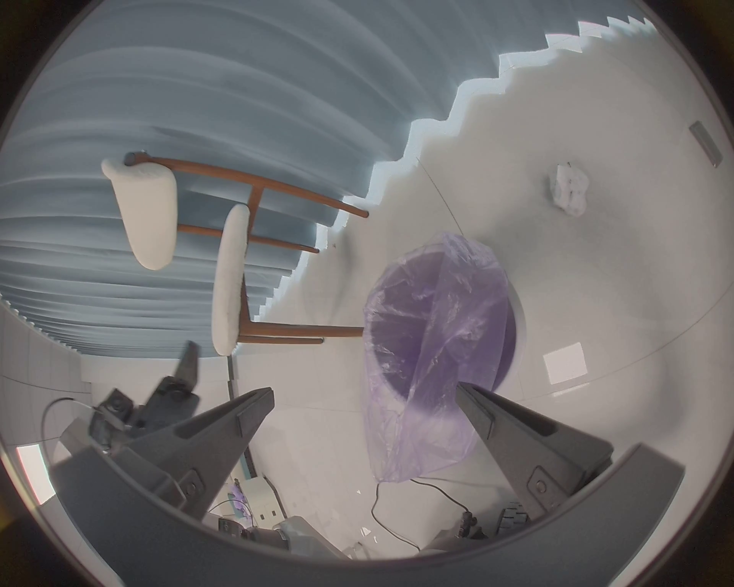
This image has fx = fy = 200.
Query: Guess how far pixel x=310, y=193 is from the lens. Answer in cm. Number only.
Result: 53.3
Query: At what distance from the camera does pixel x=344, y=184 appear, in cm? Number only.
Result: 60.4
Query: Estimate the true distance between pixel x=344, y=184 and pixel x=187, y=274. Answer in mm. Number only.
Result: 840
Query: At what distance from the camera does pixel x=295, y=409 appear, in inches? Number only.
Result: 42.1
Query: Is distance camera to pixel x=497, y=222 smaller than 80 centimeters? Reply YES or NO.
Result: YES
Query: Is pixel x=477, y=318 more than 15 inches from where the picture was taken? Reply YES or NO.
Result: NO
